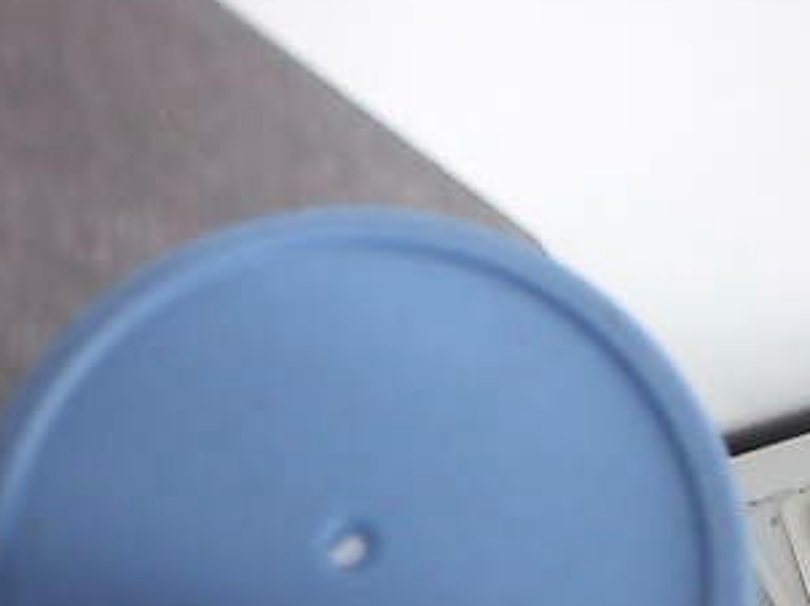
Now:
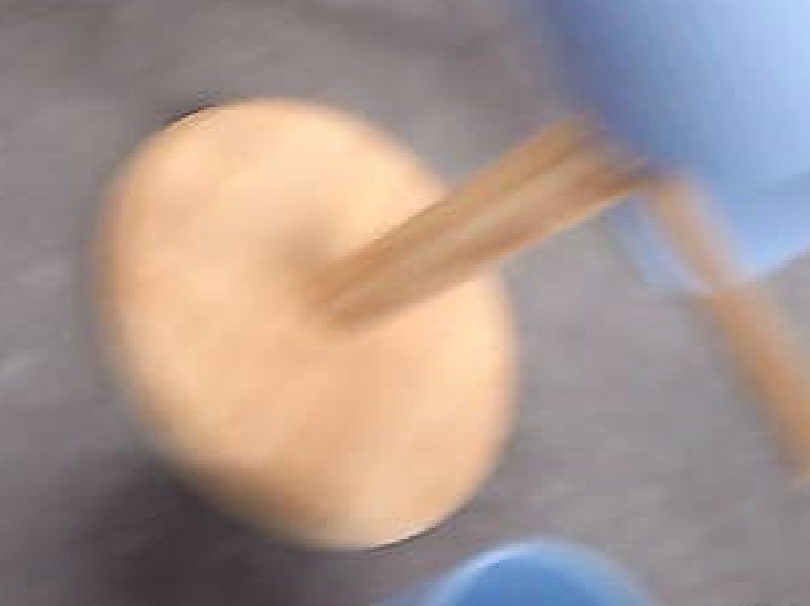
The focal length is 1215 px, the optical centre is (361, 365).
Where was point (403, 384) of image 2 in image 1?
out of view
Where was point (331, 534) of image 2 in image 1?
out of view
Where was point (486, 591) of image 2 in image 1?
out of view
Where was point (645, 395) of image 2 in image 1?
out of view
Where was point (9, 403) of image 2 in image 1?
out of view
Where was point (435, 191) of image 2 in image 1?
out of view
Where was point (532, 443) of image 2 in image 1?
out of view
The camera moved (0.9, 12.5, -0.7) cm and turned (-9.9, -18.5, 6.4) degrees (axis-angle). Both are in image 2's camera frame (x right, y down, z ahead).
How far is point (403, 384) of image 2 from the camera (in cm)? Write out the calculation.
Same point in image 1: out of view, so can't triangulate
Depth by eye: about 39.9 cm
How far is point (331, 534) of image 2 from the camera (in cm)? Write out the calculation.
Same point in image 1: out of view, so can't triangulate
Depth by eye: about 37.0 cm
